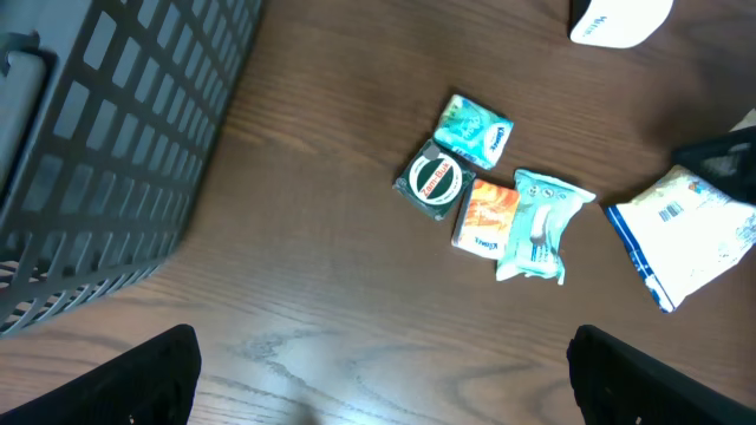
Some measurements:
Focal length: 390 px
Q1. Relative to the hand, does the green packet at 434,181 fall on the left or right?
A1. Right.

Q2. The green packet at 434,181 — how far ahead of the fingertips along the approach axis?
A2. About 12.0 inches.

